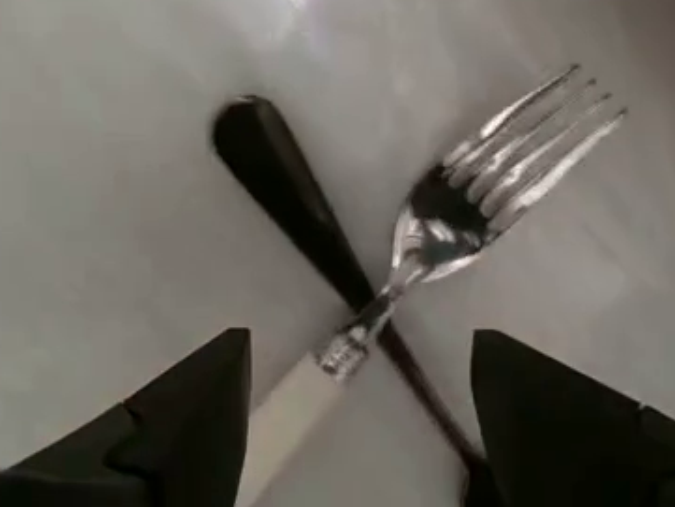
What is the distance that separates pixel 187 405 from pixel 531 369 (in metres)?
0.05

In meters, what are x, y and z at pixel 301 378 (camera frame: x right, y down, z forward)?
(-0.009, 0.033, 0.158)

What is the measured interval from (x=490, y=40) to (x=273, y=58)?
5.2 centimetres

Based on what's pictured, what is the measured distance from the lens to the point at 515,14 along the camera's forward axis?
0.475ft

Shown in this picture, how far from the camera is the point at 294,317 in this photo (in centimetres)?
15.5

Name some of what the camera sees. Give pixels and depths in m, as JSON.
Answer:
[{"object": "black-handled fork", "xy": [301, 210], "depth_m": 0.147}, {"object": "white-handled fork", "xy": [453, 240], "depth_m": 0.157}]

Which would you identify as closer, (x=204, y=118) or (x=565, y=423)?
(x=565, y=423)

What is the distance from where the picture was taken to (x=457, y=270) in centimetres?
16.0

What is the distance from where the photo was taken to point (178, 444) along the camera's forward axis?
0.07 meters

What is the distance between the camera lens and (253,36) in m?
0.14

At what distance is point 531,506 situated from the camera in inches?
3.38

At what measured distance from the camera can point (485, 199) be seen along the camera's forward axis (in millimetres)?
156

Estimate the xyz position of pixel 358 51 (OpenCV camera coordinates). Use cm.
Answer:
(0.5, -4.7, 14.2)

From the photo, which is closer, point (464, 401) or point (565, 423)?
point (565, 423)

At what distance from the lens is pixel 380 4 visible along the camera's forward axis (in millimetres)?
140

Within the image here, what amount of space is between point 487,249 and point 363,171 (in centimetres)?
3.9

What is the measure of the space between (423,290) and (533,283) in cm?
3.1
